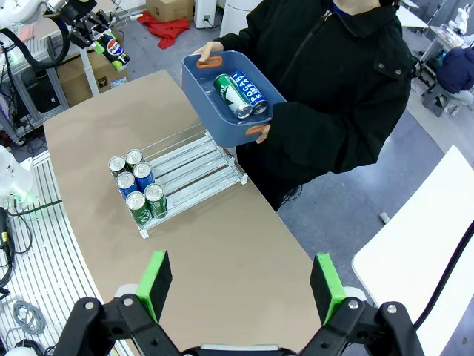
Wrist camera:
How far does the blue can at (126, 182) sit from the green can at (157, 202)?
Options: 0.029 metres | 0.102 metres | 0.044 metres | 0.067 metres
0.102 metres
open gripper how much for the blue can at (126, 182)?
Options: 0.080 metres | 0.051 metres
0.051 metres
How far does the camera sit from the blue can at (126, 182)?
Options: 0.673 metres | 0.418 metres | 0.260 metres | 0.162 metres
0.673 metres
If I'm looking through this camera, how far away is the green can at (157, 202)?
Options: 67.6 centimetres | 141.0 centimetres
67.6 centimetres
